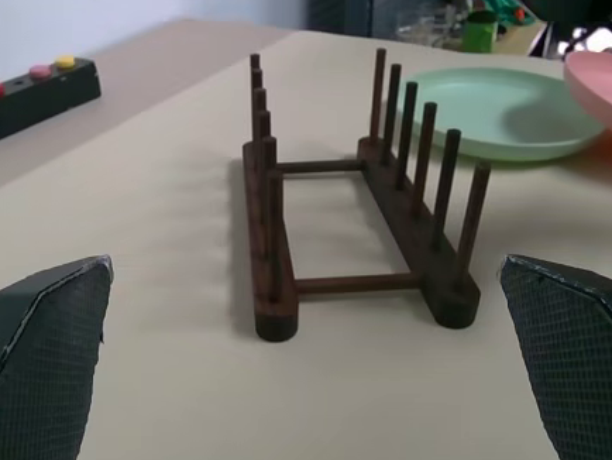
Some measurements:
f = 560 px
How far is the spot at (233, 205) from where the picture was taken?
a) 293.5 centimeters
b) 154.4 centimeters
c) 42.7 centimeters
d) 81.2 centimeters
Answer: c
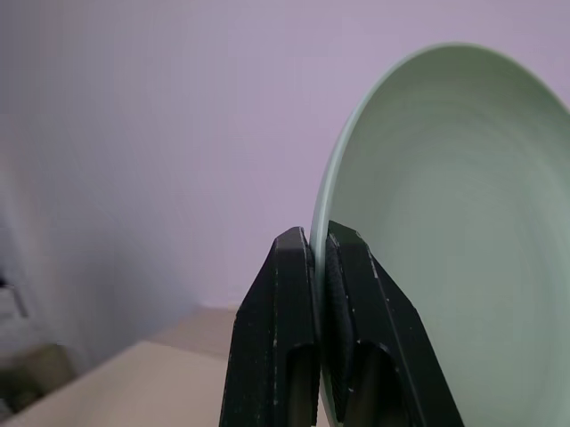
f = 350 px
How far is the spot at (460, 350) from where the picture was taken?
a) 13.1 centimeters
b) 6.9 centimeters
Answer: a
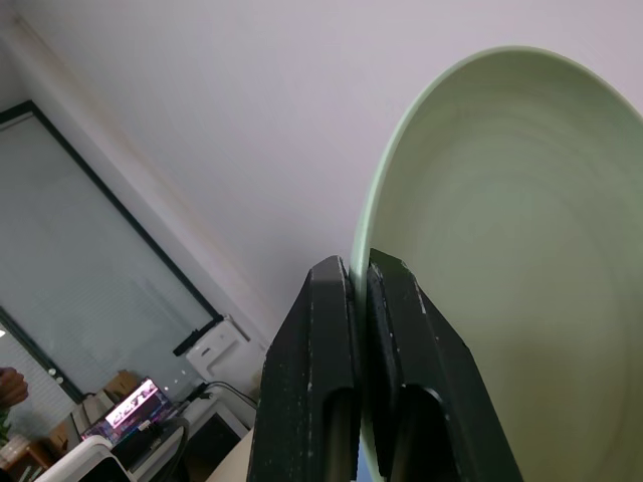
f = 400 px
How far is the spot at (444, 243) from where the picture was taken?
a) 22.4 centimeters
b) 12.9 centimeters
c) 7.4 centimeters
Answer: b
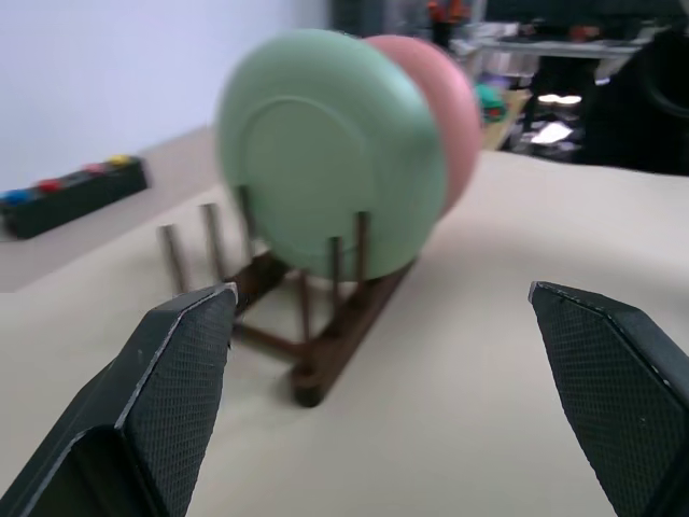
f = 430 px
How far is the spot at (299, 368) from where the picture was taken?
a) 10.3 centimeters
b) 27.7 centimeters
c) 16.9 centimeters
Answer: b
